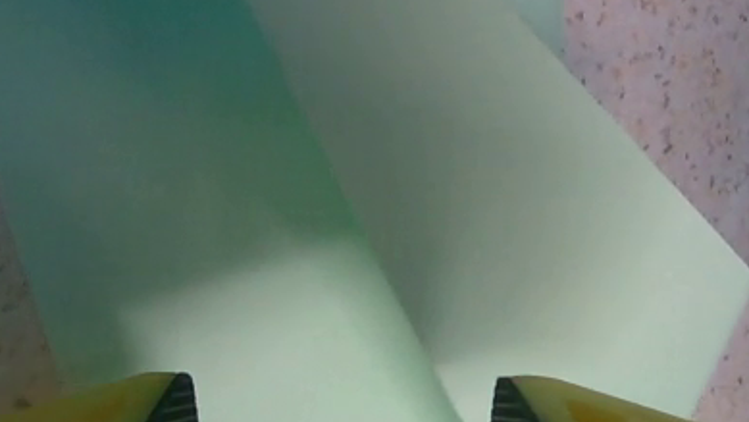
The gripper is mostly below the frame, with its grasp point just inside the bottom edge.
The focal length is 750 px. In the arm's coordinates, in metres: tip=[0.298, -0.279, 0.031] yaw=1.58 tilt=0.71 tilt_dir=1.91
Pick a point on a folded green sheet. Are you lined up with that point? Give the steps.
Folded green sheet: pixel (297, 197)
Where the gripper would land if it went straight down: (255, 345)
Gap right in the image ≈ 0.007 m
Gap up in the image ≈ 0.021 m
Image right, in the arm's axes = (cos(yaw), sin(yaw)) = (cos(1.58), sin(1.58)) = (-0.009, 1.000)
Image up, in the arm's axes = (-sin(yaw), cos(yaw)) = (-1.000, -0.009)
Move = gap right * image right + gap up * image up = 0.007 * (-0.009, 1.000) + 0.021 * (-1.000, -0.009) = (-0.021, 0.007) m
New position = tip + move = (0.298, -0.279) + (-0.021, 0.007) = (0.277, -0.272) m
Length of the move = sqrt((-0.021)^2 + 0.007^2) = 0.022 m
Lined up (within 0.02 m)? 0.022 >= 0.02, so no
